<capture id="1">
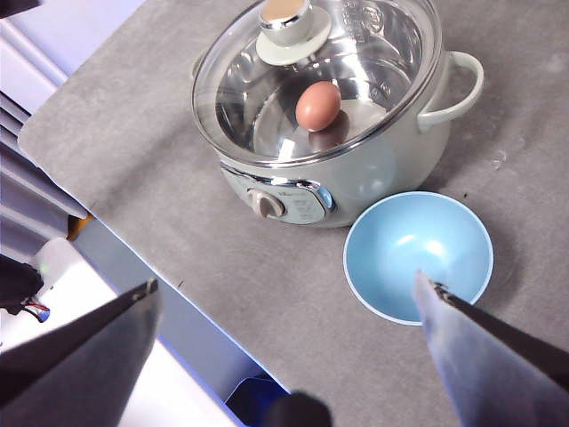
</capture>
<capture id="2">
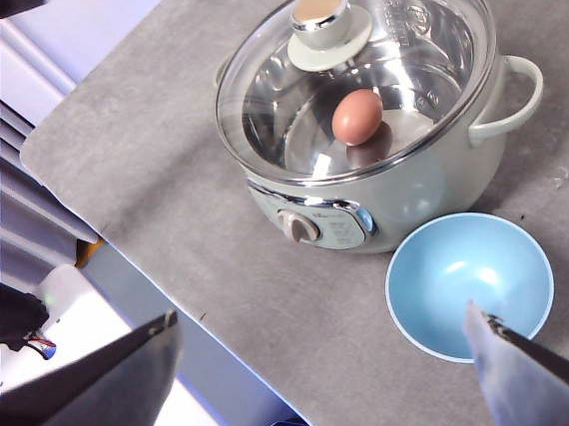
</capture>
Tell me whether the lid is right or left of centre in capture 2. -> right
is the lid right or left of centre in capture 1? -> right
